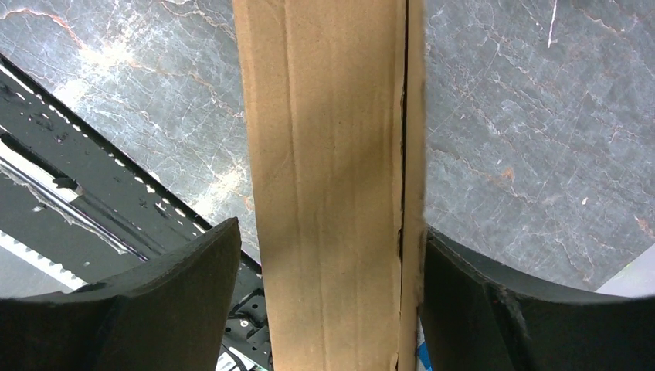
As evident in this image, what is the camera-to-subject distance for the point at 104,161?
11.25 inches

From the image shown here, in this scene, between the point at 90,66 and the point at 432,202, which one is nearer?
the point at 90,66

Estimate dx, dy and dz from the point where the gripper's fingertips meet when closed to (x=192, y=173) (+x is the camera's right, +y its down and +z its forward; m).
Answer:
(-0.120, -0.029, 0.155)

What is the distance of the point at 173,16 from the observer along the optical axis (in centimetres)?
26.2

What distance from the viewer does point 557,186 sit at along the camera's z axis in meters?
0.39

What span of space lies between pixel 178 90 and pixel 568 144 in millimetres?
414

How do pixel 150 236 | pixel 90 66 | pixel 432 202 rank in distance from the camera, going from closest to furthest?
1. pixel 90 66
2. pixel 150 236
3. pixel 432 202

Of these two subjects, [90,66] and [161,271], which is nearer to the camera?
[161,271]

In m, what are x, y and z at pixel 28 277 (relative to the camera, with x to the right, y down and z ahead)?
(-0.272, 0.083, 0.303)

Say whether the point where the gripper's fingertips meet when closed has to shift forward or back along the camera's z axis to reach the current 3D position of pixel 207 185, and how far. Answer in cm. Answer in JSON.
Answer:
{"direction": "forward", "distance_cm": 16.1}

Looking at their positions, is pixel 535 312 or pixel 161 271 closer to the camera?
pixel 535 312

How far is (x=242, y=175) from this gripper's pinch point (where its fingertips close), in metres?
0.18

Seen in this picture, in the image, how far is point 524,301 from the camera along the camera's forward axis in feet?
0.20

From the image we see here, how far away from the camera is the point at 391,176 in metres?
0.12

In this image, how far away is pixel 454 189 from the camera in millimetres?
367

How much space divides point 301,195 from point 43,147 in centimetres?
27.2

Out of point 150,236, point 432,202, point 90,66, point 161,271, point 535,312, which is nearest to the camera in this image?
point 535,312

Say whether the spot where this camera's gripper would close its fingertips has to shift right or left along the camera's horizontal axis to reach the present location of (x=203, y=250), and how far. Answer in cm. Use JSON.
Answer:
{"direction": "left", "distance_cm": 3.6}

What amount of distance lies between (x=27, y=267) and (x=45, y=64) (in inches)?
7.15

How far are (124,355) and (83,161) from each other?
11.06 inches

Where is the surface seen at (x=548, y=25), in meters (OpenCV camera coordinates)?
(0.219, -0.159, 0.326)

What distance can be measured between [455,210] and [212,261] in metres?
0.32

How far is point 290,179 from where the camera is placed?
120mm

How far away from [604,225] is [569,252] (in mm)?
56

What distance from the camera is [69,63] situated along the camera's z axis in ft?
0.85

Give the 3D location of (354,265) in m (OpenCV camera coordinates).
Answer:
(0.011, 0.031, 0.130)

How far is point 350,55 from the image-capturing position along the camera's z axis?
108 millimetres
